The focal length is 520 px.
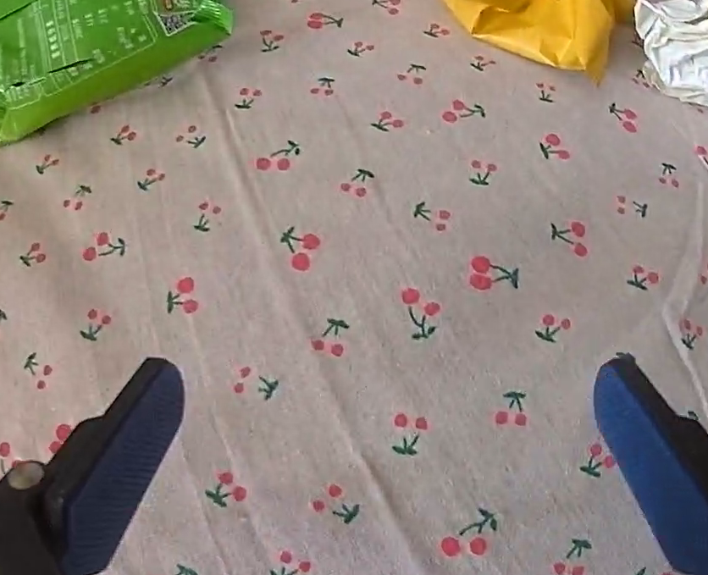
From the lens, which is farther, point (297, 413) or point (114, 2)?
point (114, 2)

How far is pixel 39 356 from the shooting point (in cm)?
16.0

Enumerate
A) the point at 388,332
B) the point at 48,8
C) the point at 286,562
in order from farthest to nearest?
the point at 48,8
the point at 388,332
the point at 286,562

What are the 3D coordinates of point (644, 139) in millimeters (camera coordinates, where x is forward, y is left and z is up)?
(194, -126, 62)

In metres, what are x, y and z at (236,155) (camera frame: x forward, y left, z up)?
(0.195, 0.046, 0.051)

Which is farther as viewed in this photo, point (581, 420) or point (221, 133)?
point (221, 133)

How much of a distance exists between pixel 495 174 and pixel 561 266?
4.4 cm

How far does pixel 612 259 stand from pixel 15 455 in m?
0.22

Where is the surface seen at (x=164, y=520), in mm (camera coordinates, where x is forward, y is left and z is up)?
(139, 57, -71)

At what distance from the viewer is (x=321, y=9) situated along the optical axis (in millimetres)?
232

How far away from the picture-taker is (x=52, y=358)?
0.526ft

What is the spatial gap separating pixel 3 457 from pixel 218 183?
13.0 centimetres

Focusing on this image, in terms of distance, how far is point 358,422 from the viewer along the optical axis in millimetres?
153

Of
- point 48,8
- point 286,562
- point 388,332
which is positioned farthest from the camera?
point 48,8

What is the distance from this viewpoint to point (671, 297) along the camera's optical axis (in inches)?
6.35

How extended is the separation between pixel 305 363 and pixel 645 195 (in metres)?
0.15

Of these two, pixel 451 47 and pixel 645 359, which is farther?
pixel 451 47

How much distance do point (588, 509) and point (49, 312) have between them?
19.1cm

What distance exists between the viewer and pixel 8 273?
0.17 meters

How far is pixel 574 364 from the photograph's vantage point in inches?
6.15

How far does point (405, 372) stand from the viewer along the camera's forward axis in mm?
159

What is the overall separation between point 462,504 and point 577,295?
0.08 m

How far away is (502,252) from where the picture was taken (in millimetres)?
174
